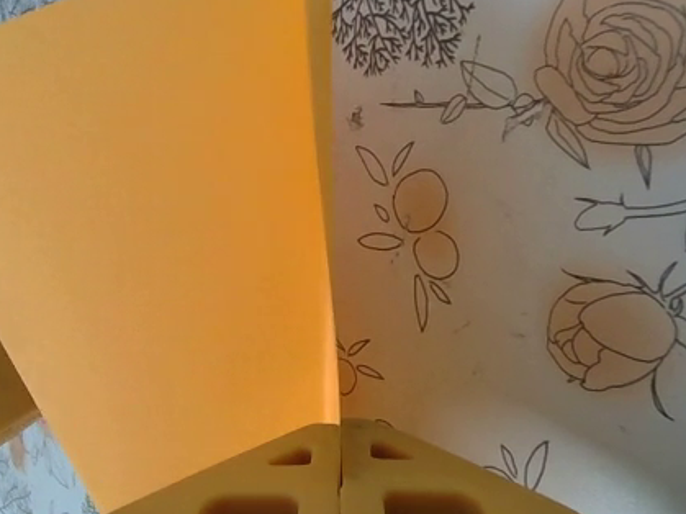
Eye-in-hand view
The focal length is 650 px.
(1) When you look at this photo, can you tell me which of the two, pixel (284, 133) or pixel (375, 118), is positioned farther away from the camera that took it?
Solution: pixel (375, 118)
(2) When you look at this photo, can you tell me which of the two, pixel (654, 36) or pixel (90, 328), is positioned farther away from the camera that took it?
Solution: pixel (90, 328)
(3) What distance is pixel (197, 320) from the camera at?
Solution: 10.3 cm
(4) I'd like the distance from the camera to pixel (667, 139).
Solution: 8.5 cm
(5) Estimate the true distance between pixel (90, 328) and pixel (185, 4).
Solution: 5.4 cm
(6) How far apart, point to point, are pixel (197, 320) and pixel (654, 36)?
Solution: 7.8 cm
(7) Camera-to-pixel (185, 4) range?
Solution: 8.6 cm
